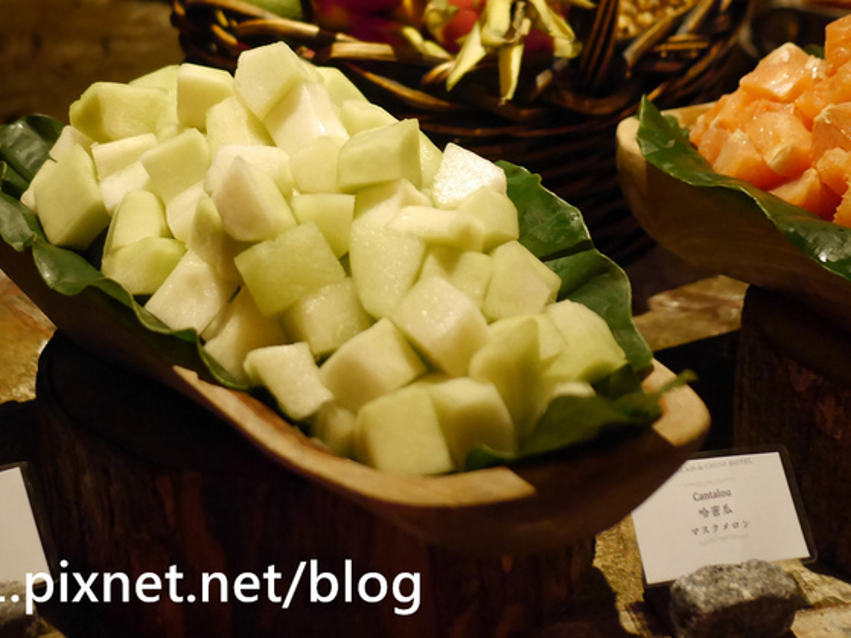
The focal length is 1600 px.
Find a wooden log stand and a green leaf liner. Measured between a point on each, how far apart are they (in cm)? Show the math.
Wooden log stand: at (258, 524), depth ≈ 73.4 cm
Green leaf liner: at (536, 235), depth ≈ 79.5 cm
Difference in the image plane ≈ 18.9 cm
Depth difference = 79.5 - 73.4 = 6.1 cm
Straight-line distance = sqrt(difference in the image plane^2 + depth difference^2) = sqrt(18.9^2 + 6.1^2) = 19.9 cm
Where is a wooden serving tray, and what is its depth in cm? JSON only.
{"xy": [398, 500], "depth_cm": 63.2}
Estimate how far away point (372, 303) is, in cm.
71.7
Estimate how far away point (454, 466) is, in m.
0.661
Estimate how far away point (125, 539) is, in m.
0.760
